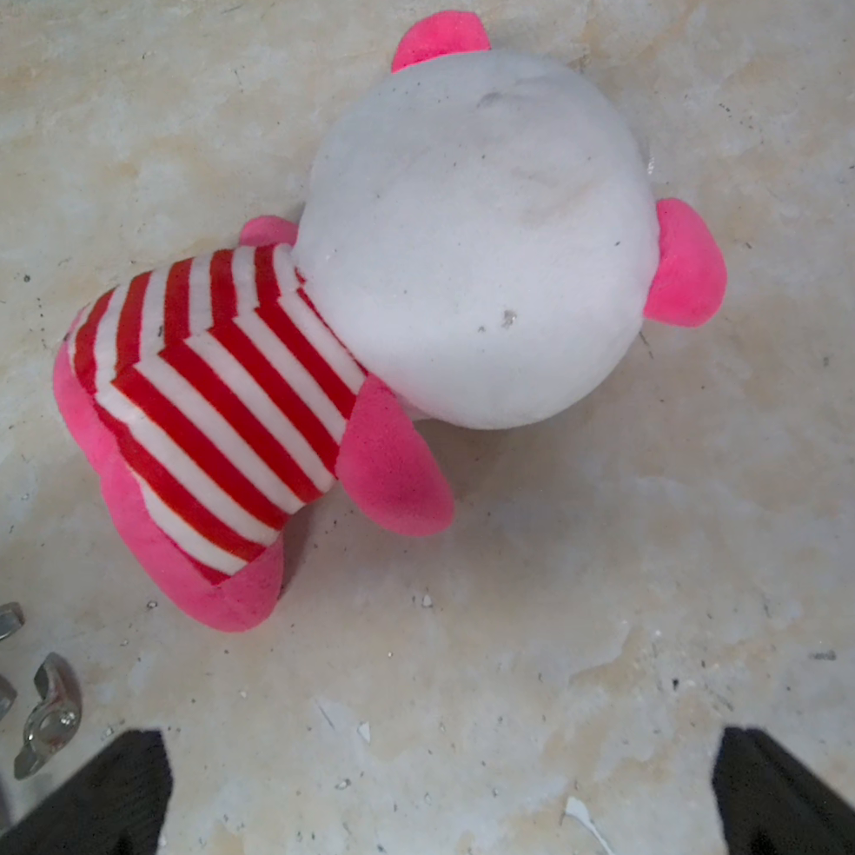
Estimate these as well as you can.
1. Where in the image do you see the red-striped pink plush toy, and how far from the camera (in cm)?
(466, 265), 14.8cm
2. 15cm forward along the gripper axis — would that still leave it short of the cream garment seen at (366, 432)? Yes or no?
The camera can't see the cream garment from here.
